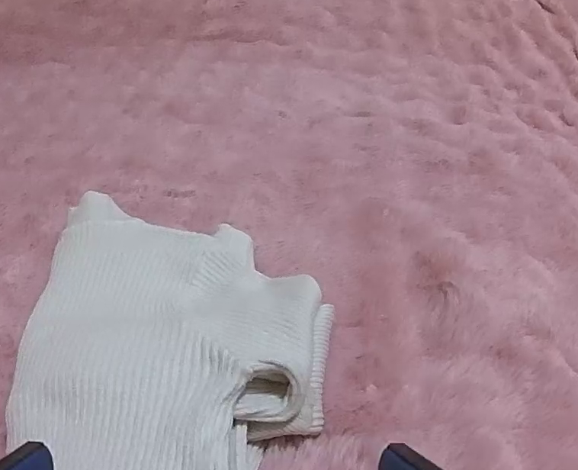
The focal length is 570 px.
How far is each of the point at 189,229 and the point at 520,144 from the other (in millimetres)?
441

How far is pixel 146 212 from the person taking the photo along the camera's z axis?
54.1 centimetres

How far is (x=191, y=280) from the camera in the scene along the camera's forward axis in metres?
0.43

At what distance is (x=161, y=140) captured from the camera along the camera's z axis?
67.9 centimetres

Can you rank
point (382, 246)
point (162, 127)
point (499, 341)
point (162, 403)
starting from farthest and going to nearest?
point (162, 127) > point (382, 246) > point (499, 341) > point (162, 403)

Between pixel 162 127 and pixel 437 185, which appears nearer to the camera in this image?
pixel 437 185

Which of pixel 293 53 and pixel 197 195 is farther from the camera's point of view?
pixel 293 53

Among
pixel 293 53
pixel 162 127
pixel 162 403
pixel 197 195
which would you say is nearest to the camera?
pixel 162 403

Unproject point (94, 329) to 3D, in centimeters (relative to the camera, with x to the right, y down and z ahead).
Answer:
(-12.8, 6.1, 35.6)

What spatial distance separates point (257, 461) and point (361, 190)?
33.7 cm

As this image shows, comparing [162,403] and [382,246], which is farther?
[382,246]

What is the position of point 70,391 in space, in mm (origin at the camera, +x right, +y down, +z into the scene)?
(-130, 92, 312)

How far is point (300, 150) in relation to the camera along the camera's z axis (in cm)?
65.8

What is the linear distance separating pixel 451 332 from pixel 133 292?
238mm

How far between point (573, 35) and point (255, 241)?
2.834 feet

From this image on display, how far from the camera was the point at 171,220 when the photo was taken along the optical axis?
532mm

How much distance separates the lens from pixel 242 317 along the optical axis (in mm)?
368

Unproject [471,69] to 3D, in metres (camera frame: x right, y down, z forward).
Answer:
(0.318, -0.292, 0.922)

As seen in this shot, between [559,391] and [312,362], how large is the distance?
0.596ft

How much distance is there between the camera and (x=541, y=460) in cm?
31.2

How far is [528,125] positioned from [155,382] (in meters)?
0.66

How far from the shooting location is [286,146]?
0.67m

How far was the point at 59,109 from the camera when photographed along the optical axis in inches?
30.77
